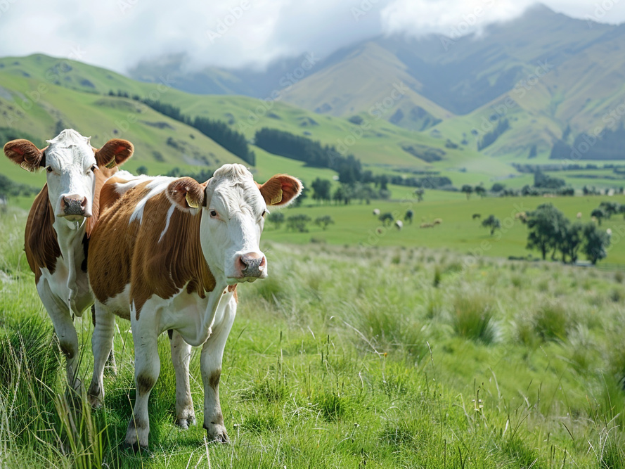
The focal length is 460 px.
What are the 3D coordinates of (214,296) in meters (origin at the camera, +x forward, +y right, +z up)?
(3.60, -0.76, -0.48)

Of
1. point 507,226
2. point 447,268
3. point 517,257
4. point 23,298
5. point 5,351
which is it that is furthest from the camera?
point 507,226

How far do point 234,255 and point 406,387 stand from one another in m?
3.05

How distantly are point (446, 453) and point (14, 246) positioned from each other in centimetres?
804

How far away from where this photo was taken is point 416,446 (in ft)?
13.3

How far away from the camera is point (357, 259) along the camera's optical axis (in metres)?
22.7

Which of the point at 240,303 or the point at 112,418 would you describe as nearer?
the point at 112,418

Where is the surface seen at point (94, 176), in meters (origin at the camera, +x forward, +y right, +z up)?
(4.29, -2.00, 0.53)

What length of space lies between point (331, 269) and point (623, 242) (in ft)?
188

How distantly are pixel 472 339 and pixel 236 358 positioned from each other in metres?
5.39

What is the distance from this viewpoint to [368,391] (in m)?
5.08

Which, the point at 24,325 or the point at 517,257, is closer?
the point at 24,325

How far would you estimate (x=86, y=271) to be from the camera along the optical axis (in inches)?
177

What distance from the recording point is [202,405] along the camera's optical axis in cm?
459

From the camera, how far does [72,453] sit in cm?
287

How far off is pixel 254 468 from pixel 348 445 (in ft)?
3.60

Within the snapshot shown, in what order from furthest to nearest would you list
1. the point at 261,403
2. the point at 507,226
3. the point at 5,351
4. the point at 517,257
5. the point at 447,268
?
the point at 507,226 > the point at 517,257 > the point at 447,268 > the point at 261,403 > the point at 5,351

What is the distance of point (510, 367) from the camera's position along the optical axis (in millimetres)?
8044

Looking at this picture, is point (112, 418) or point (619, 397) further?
point (619, 397)

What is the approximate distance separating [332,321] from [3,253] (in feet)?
18.9

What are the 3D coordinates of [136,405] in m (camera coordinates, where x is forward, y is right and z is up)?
(3.74, -1.41, -1.37)

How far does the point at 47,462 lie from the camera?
10.3 feet

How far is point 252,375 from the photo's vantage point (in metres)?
5.12
